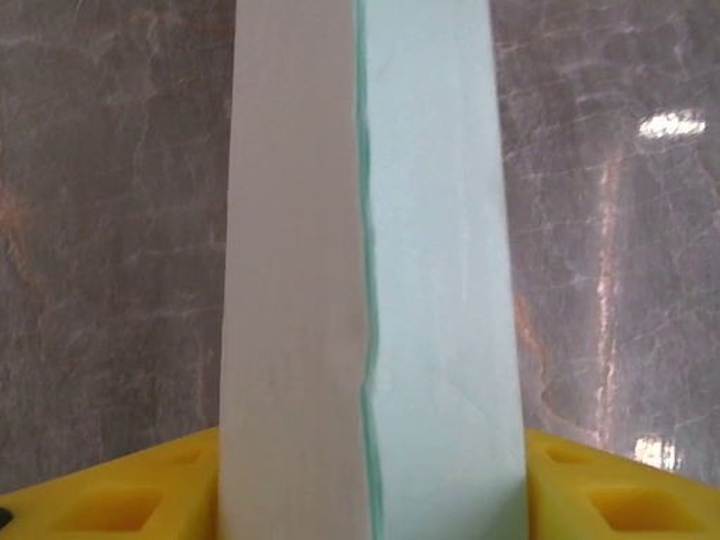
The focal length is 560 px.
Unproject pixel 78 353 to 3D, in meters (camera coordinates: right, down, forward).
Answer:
(-0.092, 0.027, 0.182)

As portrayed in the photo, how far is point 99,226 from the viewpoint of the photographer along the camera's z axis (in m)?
0.188

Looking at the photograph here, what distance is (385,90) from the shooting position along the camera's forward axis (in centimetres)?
8.0

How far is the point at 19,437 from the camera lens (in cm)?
17.8

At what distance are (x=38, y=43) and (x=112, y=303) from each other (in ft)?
0.326

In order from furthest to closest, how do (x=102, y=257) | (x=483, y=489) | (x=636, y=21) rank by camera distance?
(x=636, y=21) → (x=102, y=257) → (x=483, y=489)

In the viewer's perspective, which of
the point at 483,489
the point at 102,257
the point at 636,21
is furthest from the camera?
the point at 636,21

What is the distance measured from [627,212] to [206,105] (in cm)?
15.6

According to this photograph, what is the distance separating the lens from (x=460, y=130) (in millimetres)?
80

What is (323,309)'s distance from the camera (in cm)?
7.1

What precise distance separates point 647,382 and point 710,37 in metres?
0.135

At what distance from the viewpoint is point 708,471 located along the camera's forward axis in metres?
0.186

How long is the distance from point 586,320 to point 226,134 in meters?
0.142

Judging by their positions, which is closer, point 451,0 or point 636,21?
point 451,0

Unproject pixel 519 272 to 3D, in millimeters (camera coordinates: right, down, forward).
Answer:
(55, 1, 193)

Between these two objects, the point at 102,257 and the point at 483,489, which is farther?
the point at 102,257

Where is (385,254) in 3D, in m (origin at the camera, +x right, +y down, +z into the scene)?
(0.003, -0.002, 0.072)

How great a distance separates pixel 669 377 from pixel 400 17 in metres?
0.165

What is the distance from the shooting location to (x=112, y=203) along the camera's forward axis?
0.189 metres

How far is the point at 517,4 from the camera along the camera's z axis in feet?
0.678

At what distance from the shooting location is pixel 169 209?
190 mm

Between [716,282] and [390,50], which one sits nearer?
[390,50]

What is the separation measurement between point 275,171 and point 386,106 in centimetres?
1.9
